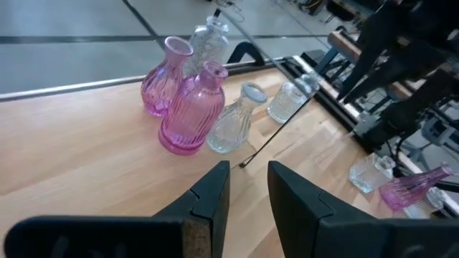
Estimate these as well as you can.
* **required jaw opening for the ribbed pink vase seen at [198, 101]:** 2 inches.
* **depth at the ribbed pink vase seen at [198, 101]:** 11 inches.
